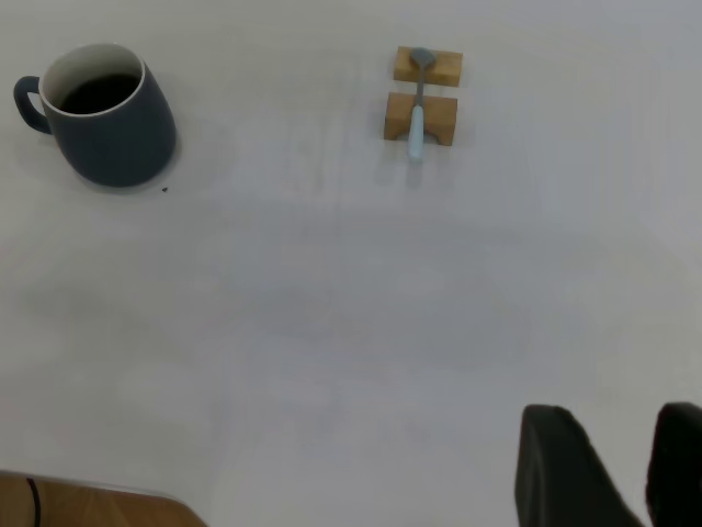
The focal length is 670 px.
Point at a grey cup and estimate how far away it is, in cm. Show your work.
Position in the image: (105, 115)
Opposite edges: (58, 144), (158, 87)
Size in the image = √((158 - 58)² + (144 - 87)²) = 115 px
Physical size ≈ 8.8 cm
Distance = focal length × physical size / size in the image = 670 × 8.8 / 115 = 51.3 cm
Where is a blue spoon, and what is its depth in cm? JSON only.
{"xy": [417, 107], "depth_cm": 56.3}
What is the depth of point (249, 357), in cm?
48.6
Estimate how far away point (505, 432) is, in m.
0.460
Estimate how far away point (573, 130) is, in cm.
59.2
